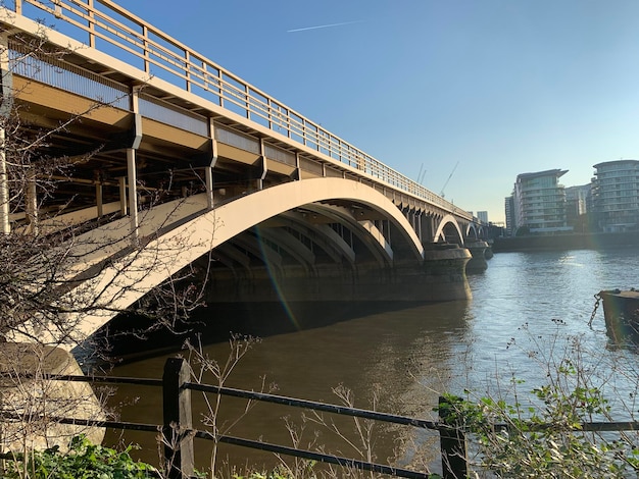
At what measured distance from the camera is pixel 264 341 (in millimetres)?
19750

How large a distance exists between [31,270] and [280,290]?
29667 mm

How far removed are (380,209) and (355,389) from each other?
11.9 m

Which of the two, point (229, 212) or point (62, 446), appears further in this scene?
point (229, 212)

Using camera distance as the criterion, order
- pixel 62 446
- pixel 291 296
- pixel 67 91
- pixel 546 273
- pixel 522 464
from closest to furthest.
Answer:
pixel 522 464 → pixel 62 446 → pixel 67 91 → pixel 291 296 → pixel 546 273

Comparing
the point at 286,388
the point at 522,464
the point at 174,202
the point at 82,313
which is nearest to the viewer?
the point at 522,464

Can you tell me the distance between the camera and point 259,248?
29.7 meters

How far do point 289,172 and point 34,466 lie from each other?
12.8 m

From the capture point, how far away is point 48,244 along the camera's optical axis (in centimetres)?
331

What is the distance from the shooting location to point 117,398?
11977mm

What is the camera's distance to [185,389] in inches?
124

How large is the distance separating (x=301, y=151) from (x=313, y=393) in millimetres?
7557

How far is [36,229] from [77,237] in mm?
385

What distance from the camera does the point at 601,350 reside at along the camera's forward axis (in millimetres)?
15312

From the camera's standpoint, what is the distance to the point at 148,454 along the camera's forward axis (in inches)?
325

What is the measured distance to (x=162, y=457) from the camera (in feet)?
11.8

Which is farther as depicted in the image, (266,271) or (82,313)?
(266,271)

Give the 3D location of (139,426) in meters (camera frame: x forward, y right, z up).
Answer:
(3.32, -1.23, -1.28)

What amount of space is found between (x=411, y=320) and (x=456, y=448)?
852 inches

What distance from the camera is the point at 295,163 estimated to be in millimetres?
15602

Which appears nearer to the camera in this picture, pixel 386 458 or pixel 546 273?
pixel 386 458

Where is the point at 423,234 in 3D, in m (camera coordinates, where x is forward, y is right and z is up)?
(39.06, 8.34, 0.37)

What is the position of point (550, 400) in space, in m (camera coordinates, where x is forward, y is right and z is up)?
(2.74, 1.31, -0.91)
